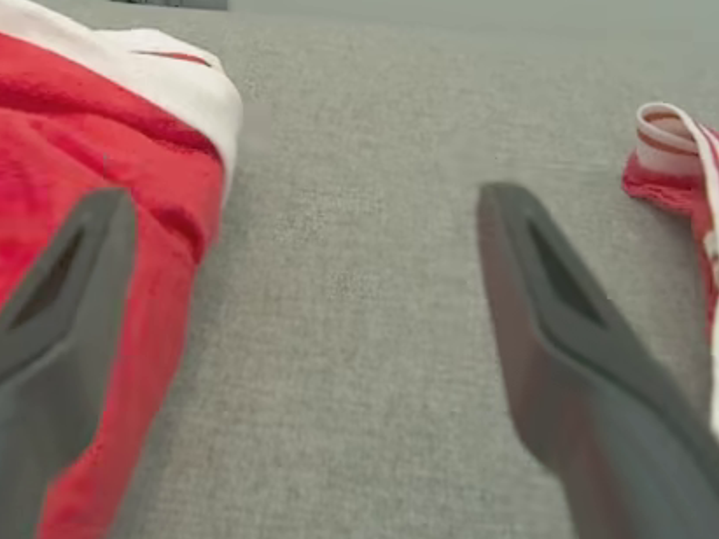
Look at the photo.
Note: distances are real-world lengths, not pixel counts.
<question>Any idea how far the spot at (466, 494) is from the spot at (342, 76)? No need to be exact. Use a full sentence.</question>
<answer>The spot at (466, 494) and the spot at (342, 76) are 177 millimetres apart.</answer>
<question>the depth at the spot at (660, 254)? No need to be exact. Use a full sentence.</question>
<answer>The camera depth at the spot at (660, 254) is 275 millimetres.</answer>
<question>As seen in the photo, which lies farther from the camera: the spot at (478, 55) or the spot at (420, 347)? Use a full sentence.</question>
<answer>Of the spot at (478, 55) and the spot at (420, 347), the one farther from the camera is the spot at (478, 55).</answer>
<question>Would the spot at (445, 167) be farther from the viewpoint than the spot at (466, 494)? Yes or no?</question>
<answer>Yes.</answer>
